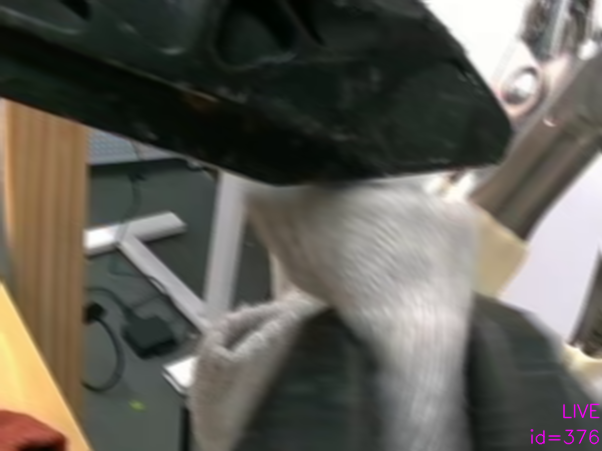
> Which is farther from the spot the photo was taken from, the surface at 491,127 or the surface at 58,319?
The surface at 58,319
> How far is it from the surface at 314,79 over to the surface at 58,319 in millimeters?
471 millimeters
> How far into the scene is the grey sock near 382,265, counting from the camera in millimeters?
78 millimeters
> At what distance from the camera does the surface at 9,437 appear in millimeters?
283 millimeters
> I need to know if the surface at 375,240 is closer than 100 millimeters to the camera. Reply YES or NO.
YES
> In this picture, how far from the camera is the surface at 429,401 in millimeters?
72 millimeters
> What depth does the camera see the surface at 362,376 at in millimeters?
73 millimeters
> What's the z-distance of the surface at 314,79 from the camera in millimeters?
77 millimeters
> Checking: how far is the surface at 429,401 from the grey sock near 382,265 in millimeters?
16 millimeters
